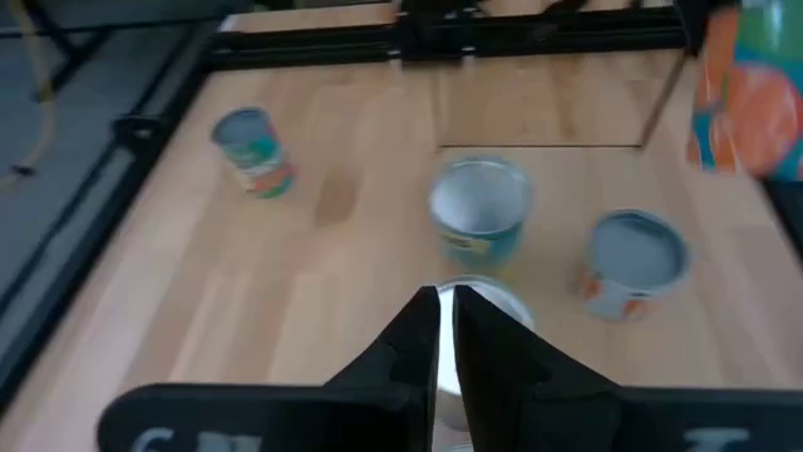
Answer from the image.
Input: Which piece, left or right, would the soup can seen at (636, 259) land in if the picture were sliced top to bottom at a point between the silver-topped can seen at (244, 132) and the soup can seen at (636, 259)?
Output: right
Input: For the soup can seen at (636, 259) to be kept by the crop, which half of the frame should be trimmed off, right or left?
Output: left
